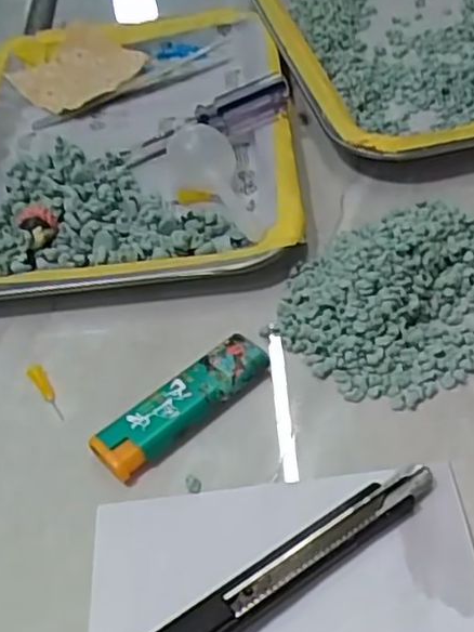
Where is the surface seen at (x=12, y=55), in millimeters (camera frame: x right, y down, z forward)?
(-157, -181, 535)

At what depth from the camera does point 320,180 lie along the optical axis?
1.353ft

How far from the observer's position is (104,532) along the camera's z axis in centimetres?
27.4

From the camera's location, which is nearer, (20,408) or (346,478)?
(346,478)

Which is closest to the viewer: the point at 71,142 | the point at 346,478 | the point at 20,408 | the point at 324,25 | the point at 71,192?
the point at 346,478

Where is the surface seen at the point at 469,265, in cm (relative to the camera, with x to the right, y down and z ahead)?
(10.6, -2.3, 34.1)

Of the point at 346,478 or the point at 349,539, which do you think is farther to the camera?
the point at 346,478

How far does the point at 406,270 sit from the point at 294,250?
0.186 ft

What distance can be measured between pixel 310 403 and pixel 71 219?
173mm

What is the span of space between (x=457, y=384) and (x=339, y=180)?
0.154m

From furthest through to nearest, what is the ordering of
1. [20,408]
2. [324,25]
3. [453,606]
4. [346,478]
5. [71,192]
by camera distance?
[324,25] > [71,192] > [20,408] > [346,478] > [453,606]

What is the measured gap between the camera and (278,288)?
0.354 meters

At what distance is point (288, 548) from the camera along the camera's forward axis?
25.3 cm

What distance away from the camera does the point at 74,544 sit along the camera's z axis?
0.895ft

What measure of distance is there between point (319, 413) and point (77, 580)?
0.373ft

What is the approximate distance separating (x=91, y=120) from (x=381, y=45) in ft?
0.655

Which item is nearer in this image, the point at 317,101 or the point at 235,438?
the point at 235,438

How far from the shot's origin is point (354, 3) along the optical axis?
0.570 meters

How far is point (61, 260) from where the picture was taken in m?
0.381

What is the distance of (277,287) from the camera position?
355 millimetres

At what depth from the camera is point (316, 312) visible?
1.073 feet

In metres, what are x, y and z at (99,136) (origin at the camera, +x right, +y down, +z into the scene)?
(-0.085, -0.111, 0.470)

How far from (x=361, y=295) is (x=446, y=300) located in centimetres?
4.2
